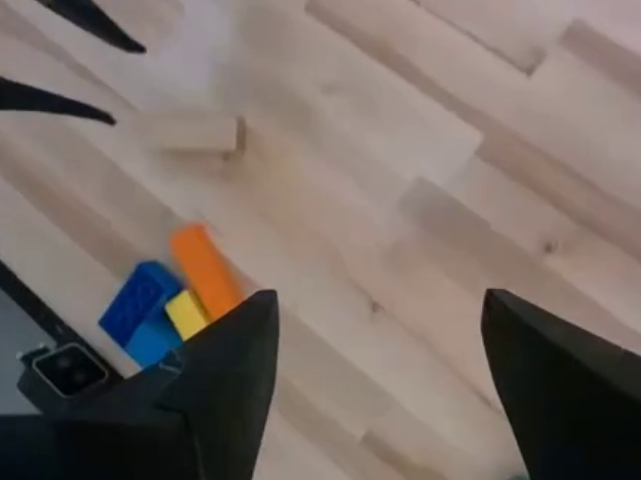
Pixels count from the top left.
distance camera point column 374, row 212
I need it in centimetres. Answer in a sentence.
Answer: The camera sees point column 374, row 212 at a depth of 32.9 cm.
What is the direct line distance between point column 374, row 212 and point column 399, row 457? I need it in centimetres. Answer in a sentence.
Answer: The segment joining point column 374, row 212 and point column 399, row 457 has a length of 17.3 cm.
What's the depth to point column 275, row 220? I need it in centimetres. Answer in a sentence.
Answer: From the look of it, point column 275, row 220 is 35.2 cm from the camera.
the depth at point column 273, row 191? I need it in centimetres. Answer in a sentence.
Answer: Point column 273, row 191 has a depth from the camera of 35.1 cm.
Along the viewing direction, how far away is point column 399, row 457? I need it in centimetres. Answer in a sentence.
Answer: Along the camera's viewing axis, point column 399, row 457 is 33.7 cm out.
Give me the depth of point column 324, row 442. I need it in centimetres. Answer in a sentence.
Answer: Relative to the camera, point column 324, row 442 sits at a depth of 35.5 cm.
Where along the depth axis is point column 327, row 54, counting from the camera? I need it in centimetres. Answer in a sentence.
Answer: In this image, the depth of point column 327, row 54 is roughly 33.0 cm.
Estimate the distance from the camera to point column 453, row 465. I need it in centimetres. Tell me briefly.
Answer: Point column 453, row 465 sits 32.6 cm from the camera.
